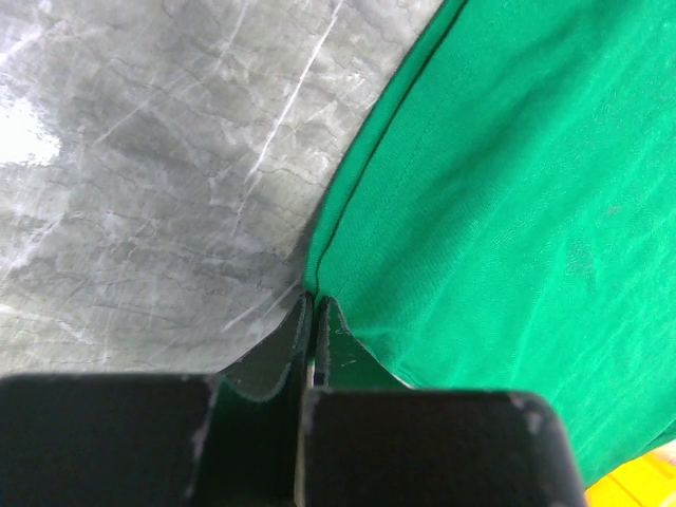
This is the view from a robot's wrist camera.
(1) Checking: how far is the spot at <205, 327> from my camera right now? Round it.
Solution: ~15 centimeters
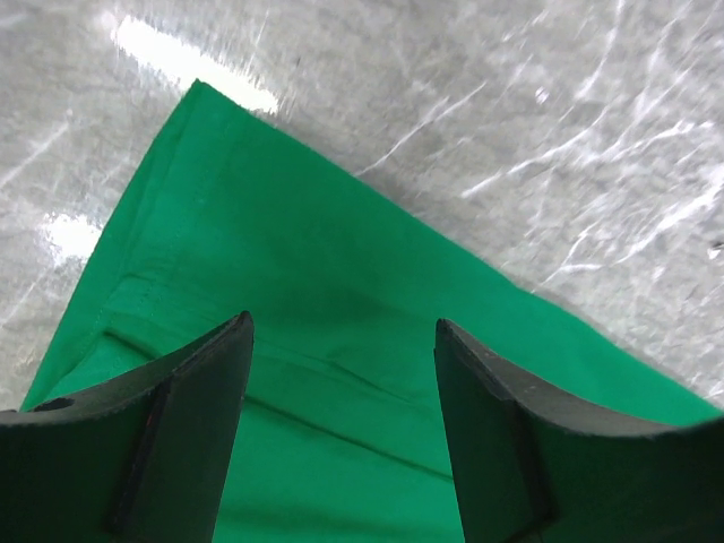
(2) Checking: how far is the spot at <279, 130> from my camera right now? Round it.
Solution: ~20 centimeters
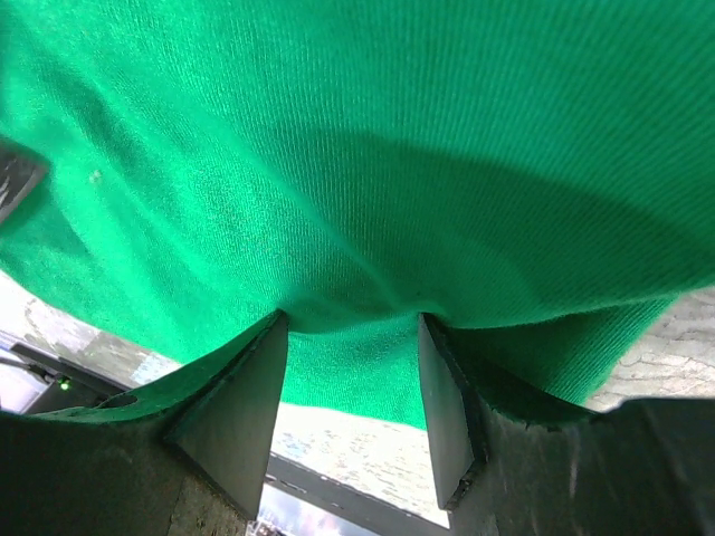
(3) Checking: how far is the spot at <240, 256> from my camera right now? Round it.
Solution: ~13 centimeters
